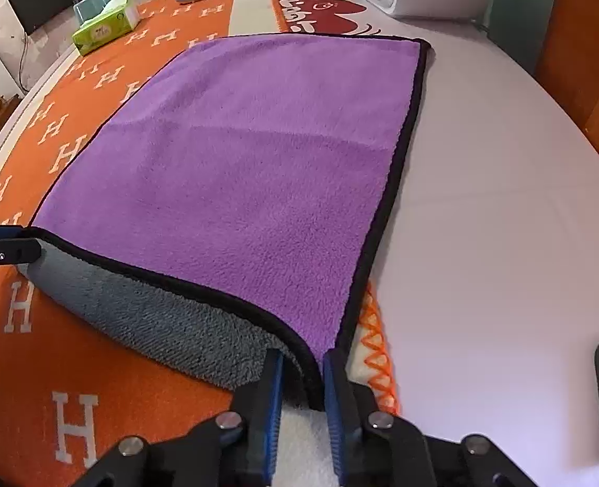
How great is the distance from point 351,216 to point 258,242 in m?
0.052

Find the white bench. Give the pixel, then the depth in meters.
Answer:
(510, 229), 0.163 meters

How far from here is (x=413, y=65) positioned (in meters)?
0.254

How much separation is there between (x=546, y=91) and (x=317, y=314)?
34.2cm

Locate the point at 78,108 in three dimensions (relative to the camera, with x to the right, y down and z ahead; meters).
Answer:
(-0.298, -0.192, 0.331)

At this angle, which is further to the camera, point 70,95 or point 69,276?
point 70,95

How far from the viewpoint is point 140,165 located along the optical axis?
22.3 cm

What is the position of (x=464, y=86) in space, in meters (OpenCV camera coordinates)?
(0.150, -0.149, 0.242)

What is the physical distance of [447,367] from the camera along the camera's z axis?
131 mm

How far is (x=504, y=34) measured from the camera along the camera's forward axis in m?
0.316

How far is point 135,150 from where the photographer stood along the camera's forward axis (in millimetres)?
234

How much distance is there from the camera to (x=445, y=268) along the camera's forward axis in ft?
0.513

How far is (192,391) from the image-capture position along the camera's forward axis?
13.9cm

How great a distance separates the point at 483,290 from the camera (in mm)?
147

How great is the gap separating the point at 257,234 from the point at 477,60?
1.022 feet

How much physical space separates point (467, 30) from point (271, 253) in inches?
16.35

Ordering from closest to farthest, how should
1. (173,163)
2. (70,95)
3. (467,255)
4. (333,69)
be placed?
1. (467,255)
2. (173,163)
3. (333,69)
4. (70,95)

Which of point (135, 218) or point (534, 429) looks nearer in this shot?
point (534, 429)
